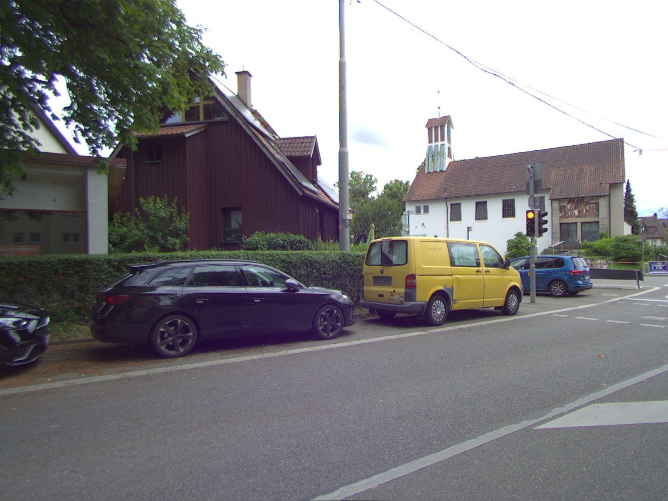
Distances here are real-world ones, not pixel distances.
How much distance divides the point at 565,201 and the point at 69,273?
47196 millimetres

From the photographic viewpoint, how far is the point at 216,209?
55.4 ft

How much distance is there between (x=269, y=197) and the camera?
16313 millimetres

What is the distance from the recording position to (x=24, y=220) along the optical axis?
15.9 meters

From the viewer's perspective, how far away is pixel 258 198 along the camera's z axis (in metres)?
16.4

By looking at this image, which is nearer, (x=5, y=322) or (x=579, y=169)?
(x=5, y=322)

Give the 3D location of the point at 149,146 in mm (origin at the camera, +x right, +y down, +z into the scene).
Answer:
(-7128, -3870, 16251)

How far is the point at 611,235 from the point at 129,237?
3724cm

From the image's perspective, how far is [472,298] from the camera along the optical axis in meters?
9.86

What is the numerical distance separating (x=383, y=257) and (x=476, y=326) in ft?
9.08

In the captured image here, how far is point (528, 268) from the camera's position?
1370 cm

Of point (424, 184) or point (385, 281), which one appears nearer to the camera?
point (385, 281)

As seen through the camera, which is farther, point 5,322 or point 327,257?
point 327,257

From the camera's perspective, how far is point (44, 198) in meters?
12.2

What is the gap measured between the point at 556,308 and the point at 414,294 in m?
5.22

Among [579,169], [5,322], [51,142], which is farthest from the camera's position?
[579,169]

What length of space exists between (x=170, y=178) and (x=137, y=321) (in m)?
10.9

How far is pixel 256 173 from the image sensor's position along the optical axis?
53.9 feet

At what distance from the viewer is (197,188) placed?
16446mm

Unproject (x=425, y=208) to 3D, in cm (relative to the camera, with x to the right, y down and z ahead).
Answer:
(1340, -588, 5941)

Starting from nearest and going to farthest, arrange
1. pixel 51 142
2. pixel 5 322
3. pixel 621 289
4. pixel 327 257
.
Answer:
pixel 5 322 < pixel 327 257 < pixel 621 289 < pixel 51 142

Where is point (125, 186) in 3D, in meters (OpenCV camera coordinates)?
(-8.00, -2.36, 16.19)

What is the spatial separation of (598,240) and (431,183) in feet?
75.4
